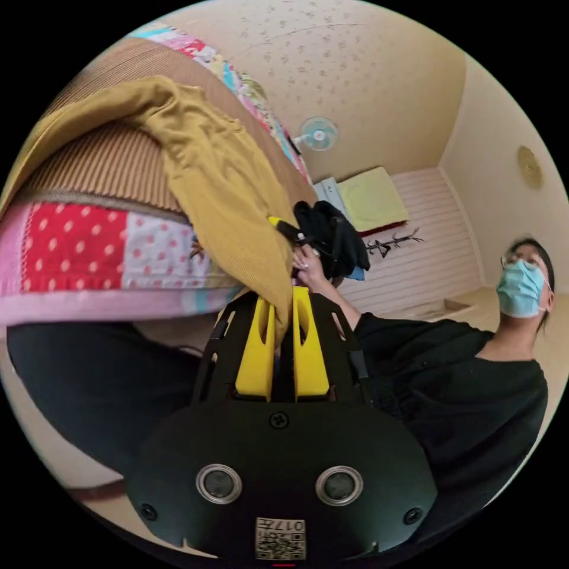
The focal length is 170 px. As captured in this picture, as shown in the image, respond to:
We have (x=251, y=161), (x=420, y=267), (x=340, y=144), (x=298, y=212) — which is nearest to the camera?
(x=251, y=161)

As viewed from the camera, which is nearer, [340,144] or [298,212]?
[298,212]

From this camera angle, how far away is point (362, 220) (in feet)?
7.915

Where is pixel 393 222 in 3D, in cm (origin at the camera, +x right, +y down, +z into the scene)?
(169.6, -108.5, 221.0)

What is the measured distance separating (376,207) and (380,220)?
0.217 meters

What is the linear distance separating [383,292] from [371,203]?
1.535 metres

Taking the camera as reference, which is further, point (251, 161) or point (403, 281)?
point (403, 281)

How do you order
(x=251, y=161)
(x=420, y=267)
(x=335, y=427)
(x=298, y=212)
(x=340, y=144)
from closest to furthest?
1. (x=335, y=427)
2. (x=251, y=161)
3. (x=298, y=212)
4. (x=340, y=144)
5. (x=420, y=267)

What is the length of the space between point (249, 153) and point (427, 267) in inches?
125.67

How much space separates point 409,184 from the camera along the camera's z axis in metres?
2.231

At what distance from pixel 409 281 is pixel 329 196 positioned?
6.503 ft

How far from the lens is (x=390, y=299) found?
2.655 metres

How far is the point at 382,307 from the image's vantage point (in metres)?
2.739

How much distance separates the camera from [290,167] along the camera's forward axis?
988 millimetres

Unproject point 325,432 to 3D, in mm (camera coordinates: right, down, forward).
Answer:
(12, 46, 42)

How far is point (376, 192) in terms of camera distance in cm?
222.6

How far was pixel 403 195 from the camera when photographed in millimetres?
2314

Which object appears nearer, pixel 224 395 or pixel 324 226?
pixel 224 395

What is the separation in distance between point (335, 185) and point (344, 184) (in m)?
0.239

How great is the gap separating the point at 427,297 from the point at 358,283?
1.338m

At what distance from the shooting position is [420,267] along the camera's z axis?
2.350 metres

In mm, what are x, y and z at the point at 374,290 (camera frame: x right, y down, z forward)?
(1577, -5, 2767)

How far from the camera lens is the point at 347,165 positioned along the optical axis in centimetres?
212.3
